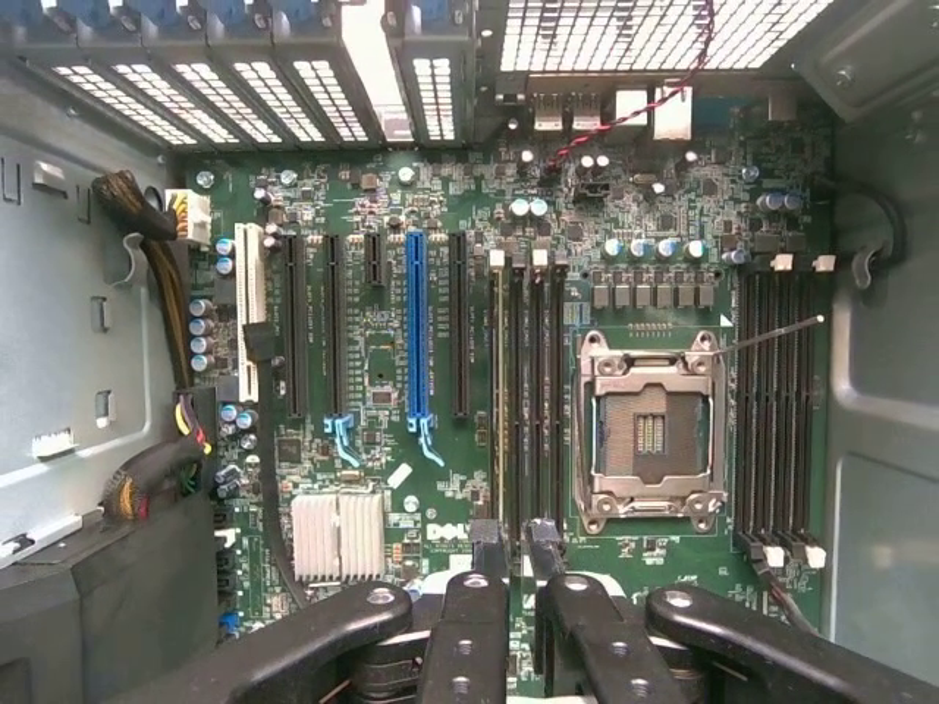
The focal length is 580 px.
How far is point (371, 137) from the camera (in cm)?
26.9
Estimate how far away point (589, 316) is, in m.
0.290
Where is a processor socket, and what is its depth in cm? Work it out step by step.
Location: (650, 414)
Endpoints: (649, 351), (649, 517)
Apparent span = 517 - 351 = 166 px
Physical span ≈ 8.4 cm
Depth = focal length × physical span / apparent span = 580 × 8.4 / 166 = 29.3 cm
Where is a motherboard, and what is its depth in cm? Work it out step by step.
Location: (421, 431)
Endpoints: (198, 373), (826, 359)
Apparent span = √((826 - 198)² + (373 - 359)²) = 628 px
Physical span ≈ 31.9 cm
Depth = focal length × physical span / apparent span = 580 × 31.9 / 628 = 29.5 cm
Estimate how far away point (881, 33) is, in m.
0.194
